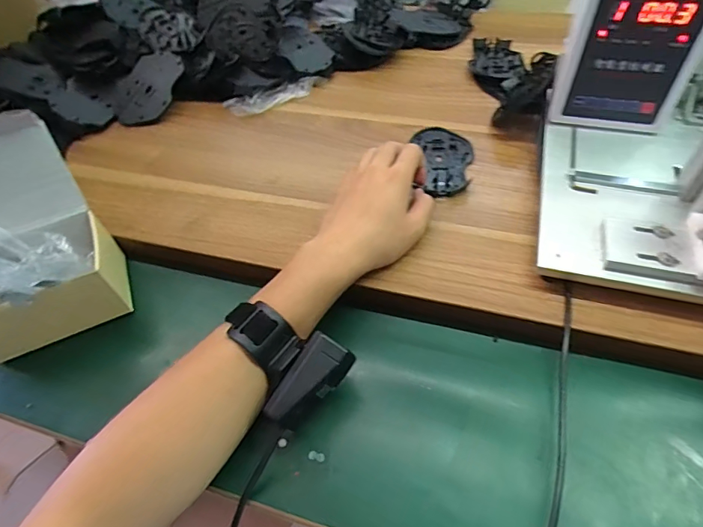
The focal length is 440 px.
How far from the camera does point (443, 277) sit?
38.3 centimetres

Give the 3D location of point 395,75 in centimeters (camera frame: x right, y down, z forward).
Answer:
(6.2, -26.5, 61.3)

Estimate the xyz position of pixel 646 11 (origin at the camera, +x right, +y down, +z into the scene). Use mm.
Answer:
(256, -218, 377)

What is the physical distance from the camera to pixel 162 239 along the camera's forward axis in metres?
0.46

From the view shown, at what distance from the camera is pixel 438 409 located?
1.111 ft

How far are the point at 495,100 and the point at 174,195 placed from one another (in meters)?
0.41

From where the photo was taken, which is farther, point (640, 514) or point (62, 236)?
point (62, 236)

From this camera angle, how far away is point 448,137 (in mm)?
509

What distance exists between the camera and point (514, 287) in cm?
37.3

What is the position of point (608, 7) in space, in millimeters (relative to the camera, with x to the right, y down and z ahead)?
(227, -226, 385)

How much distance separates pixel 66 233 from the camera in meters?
0.43

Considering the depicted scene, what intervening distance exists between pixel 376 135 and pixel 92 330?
36.8 centimetres

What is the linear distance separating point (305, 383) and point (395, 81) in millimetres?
459

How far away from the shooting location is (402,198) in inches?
15.40

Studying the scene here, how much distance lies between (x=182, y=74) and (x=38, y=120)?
0.23 metres

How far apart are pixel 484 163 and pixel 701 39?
0.21 m

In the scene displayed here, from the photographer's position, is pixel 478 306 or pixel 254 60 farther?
pixel 254 60

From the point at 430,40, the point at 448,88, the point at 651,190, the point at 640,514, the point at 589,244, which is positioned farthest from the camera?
the point at 430,40

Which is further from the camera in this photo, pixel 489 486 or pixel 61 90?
pixel 61 90

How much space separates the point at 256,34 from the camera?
2.033ft

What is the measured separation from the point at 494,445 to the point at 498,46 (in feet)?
1.84

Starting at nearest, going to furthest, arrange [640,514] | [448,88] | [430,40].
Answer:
[640,514] < [448,88] < [430,40]

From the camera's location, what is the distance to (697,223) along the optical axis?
0.35 metres
